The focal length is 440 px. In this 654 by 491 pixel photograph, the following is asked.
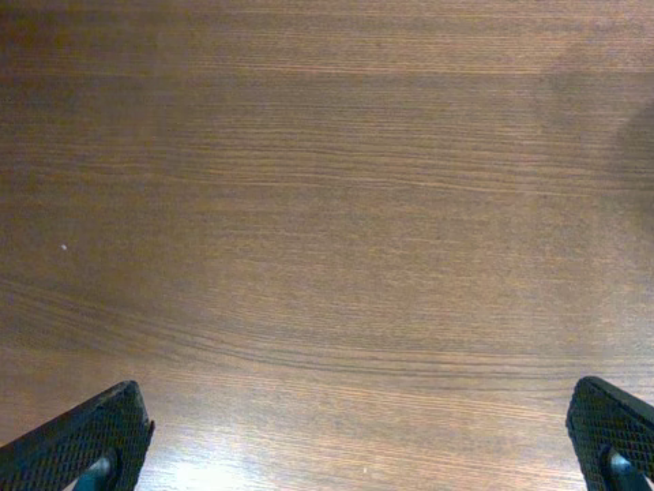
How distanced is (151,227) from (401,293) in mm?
249

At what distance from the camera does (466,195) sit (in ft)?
1.222

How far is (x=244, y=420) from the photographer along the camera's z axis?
1.338 feet

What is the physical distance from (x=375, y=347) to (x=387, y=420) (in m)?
0.063

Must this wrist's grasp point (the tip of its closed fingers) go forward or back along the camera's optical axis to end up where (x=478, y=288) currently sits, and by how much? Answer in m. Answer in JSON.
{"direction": "forward", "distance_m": 0.270}

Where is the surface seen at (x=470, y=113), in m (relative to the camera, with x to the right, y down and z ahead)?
(0.125, -0.115, 0.376)

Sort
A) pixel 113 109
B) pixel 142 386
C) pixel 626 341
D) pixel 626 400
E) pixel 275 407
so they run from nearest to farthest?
pixel 626 400, pixel 626 341, pixel 275 407, pixel 142 386, pixel 113 109

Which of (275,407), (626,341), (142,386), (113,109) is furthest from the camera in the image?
(113,109)

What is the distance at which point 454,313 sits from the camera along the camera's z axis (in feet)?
1.210

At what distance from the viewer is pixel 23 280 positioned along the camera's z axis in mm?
475

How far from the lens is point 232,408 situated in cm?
41.1

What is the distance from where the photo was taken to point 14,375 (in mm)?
470

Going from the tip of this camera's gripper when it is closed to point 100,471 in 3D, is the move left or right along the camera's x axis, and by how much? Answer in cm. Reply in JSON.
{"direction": "left", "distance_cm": 4.9}

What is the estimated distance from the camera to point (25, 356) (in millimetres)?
468

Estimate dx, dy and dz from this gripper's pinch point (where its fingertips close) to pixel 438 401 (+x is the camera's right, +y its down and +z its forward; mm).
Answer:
(87, 98, 273)

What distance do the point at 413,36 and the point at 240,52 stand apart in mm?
166

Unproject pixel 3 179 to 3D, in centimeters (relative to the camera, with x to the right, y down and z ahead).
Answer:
(-33.8, -6.9, 48.9)

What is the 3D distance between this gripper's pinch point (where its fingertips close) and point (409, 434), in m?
0.311

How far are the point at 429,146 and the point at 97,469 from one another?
35.1 cm

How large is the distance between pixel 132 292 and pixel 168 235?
0.066m

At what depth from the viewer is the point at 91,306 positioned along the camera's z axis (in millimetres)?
454

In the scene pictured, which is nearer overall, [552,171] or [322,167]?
[552,171]

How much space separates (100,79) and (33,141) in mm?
97

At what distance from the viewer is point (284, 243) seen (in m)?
0.410

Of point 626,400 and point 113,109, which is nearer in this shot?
point 626,400

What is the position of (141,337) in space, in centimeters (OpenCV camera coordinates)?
(-17.7, 8.8, 43.9)

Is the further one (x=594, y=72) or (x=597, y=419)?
(x=594, y=72)
